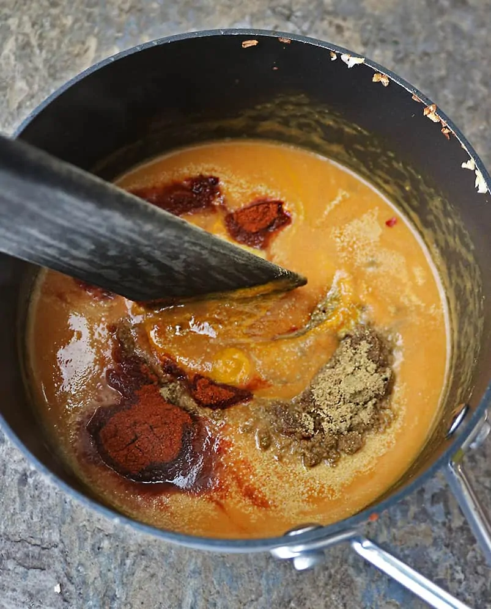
the brown spice mound at (337, 403) z distance from camera (inches) ... 14.2
